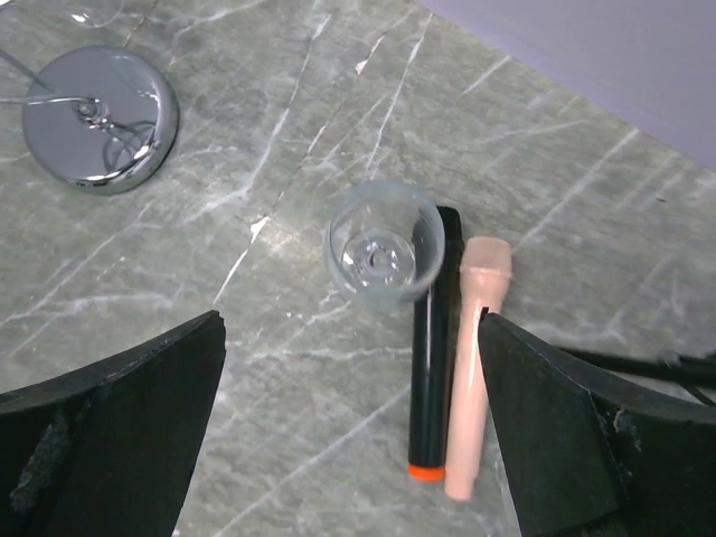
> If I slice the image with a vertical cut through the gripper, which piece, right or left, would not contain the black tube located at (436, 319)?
left
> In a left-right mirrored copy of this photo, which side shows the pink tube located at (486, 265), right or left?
left
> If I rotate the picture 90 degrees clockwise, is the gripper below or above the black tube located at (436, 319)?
above
